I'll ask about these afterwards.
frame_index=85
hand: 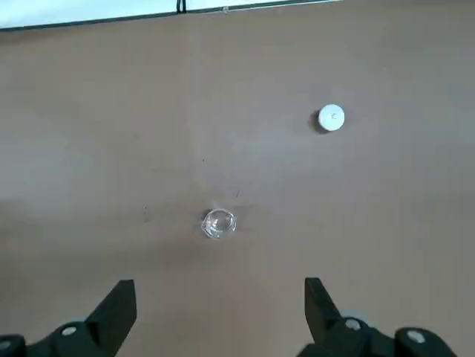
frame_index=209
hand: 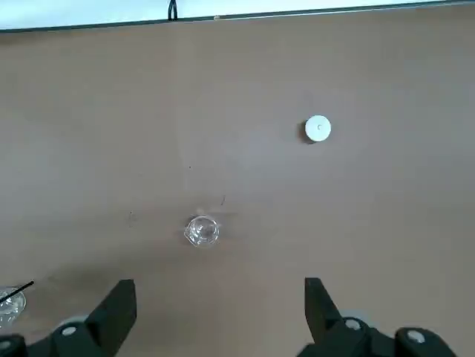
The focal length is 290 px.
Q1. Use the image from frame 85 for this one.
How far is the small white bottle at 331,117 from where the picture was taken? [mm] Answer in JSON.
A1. {"result_mm": 572}

